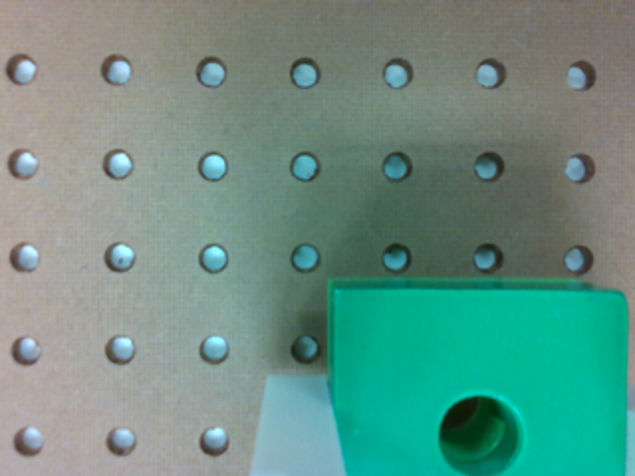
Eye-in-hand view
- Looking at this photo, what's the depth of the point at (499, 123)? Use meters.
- 0.163 m
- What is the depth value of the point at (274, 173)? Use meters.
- 0.161 m
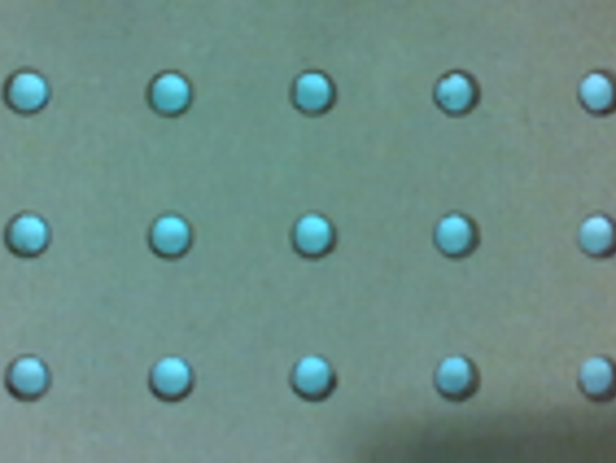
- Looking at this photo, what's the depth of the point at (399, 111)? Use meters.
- 0.228 m
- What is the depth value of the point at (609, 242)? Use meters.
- 0.234 m
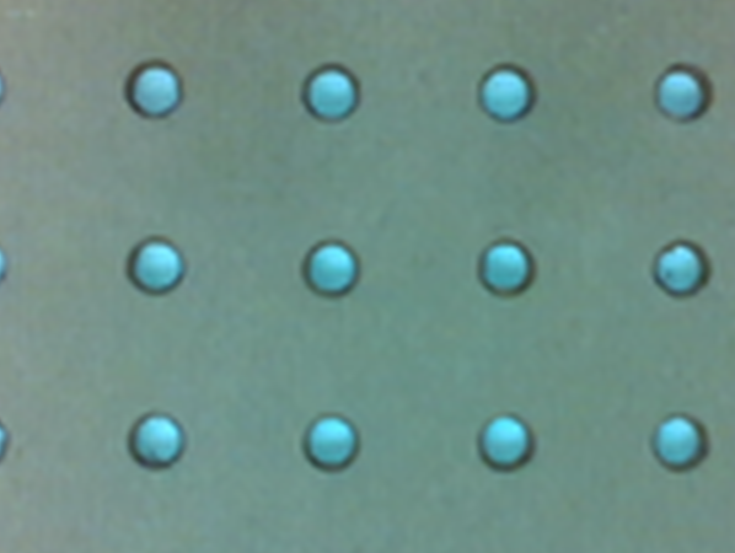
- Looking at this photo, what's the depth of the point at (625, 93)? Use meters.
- 0.229 m
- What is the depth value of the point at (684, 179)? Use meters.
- 0.229 m
